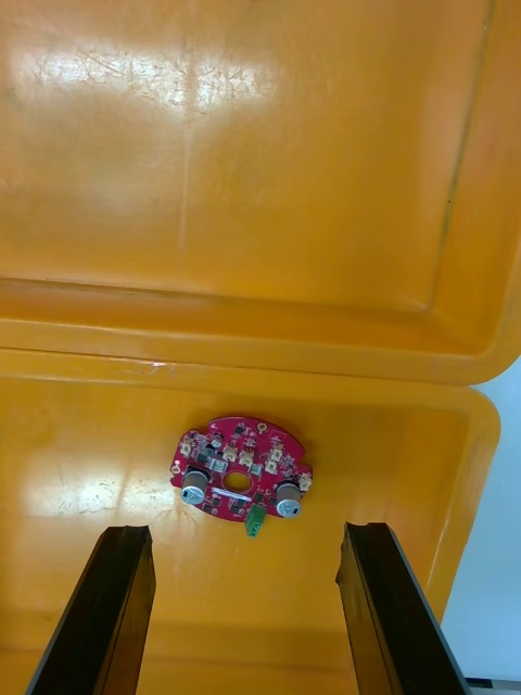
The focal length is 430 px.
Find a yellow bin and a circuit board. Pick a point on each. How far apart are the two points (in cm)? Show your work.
Yellow bin: pixel (346, 230), depth ~ 24.8 cm
Circuit board: pixel (259, 459), depth ~ 27.7 cm
Difference in the image plane ~ 15.0 cm
Depth difference = 27.7 - 24.8 = 2.9 cm
Total distance = sqrt(difference in the image plane**2 + depth difference**2) = sqrt(15.0**2 + 2.9**2) = 15.3 cm
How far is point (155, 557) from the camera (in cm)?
32.0
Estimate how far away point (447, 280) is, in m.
0.244
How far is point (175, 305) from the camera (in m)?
0.241
